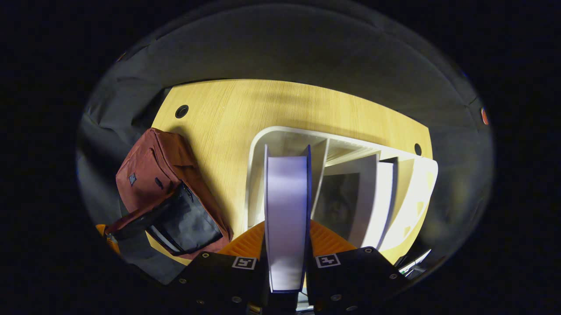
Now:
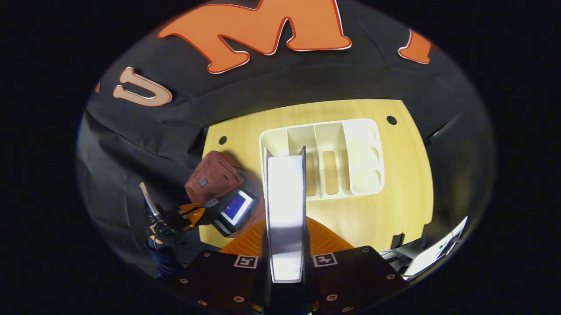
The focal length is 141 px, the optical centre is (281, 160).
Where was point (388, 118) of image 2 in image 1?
[415, 146]
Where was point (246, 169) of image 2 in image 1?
[205, 173]
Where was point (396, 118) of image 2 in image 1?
[422, 149]
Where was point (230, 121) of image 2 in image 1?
[202, 84]
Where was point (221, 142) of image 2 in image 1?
[178, 115]
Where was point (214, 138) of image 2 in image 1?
[170, 107]
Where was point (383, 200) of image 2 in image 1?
hidden
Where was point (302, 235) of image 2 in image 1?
on the gripper
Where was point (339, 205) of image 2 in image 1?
hidden
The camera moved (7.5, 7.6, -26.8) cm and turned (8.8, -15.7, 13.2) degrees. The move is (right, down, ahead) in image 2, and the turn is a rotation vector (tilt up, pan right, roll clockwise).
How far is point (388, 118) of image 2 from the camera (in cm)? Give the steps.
Same point in image 1: (415, 146)
Lens distortion: too large to triangulate
Depth ≈ 48.7 cm
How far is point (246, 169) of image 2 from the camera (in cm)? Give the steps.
Same point in image 1: (205, 173)
Lens distortion: too large to triangulate
Depth ≈ 61.8 cm
